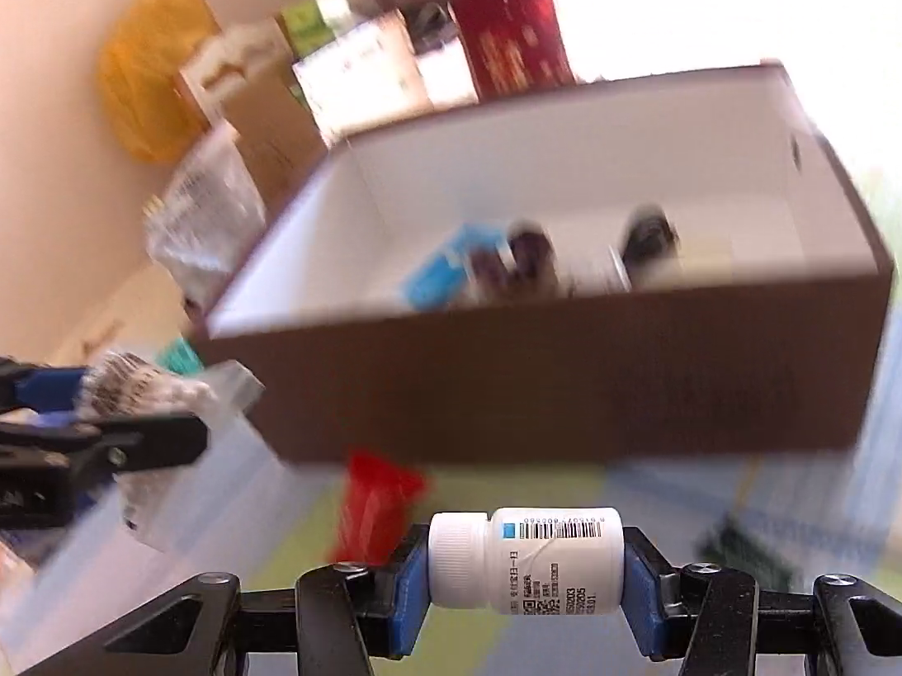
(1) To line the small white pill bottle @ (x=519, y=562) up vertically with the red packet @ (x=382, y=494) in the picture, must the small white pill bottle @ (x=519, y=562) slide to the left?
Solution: yes
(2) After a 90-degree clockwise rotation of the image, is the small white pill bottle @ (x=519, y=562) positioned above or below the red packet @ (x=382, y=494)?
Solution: below
